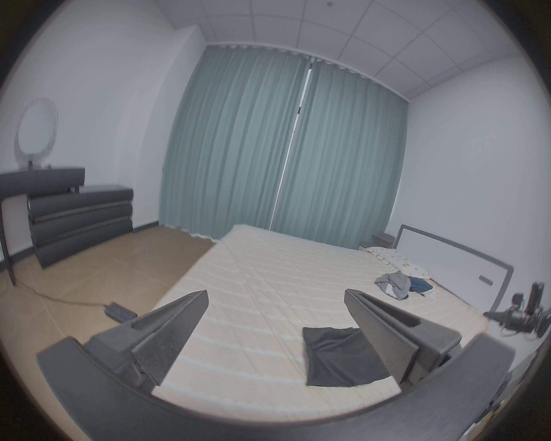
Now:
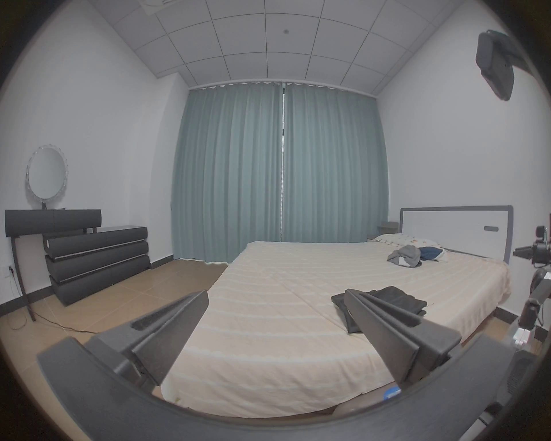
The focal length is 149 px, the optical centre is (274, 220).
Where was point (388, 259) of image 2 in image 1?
[376, 282]
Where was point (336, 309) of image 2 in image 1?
[303, 348]
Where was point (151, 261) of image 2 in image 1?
[134, 225]
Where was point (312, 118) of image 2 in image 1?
[335, 104]
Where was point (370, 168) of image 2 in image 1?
[383, 173]
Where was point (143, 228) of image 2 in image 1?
[128, 191]
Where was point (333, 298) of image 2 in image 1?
[304, 331]
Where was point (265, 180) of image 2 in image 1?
[267, 159]
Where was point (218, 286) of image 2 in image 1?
[182, 286]
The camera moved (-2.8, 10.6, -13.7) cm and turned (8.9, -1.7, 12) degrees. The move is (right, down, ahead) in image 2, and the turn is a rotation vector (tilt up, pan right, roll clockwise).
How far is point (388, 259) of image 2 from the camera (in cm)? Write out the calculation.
Same point in image 1: (376, 282)
Lens distortion: too large to triangulate
Depth ≈ 90.3 cm
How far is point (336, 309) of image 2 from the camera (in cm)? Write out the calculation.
Same point in image 1: (303, 348)
Lens distortion: too large to triangulate
Depth ≈ 42.5 cm
